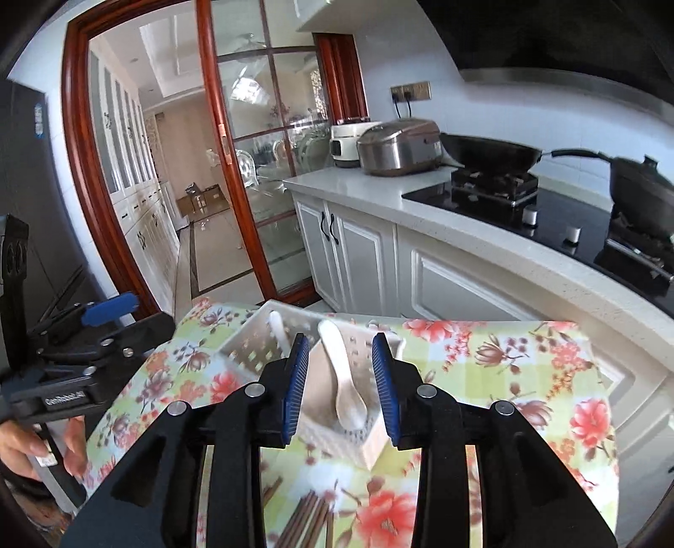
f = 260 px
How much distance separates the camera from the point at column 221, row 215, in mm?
The point at column 221, row 215 sits 4148 millimeters from the camera.

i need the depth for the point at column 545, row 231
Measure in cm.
In this image, the depth of the point at column 545, row 231 is roughly 39.5 centimeters.

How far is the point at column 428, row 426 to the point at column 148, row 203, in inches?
The 3D distance between the point at column 428, row 426 and the point at column 148, row 203 comes to 109.9 inches.

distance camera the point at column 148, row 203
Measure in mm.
Measured from the camera, the point at column 148, row 203 is 1967 millimeters away.

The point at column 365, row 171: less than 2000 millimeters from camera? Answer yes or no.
yes

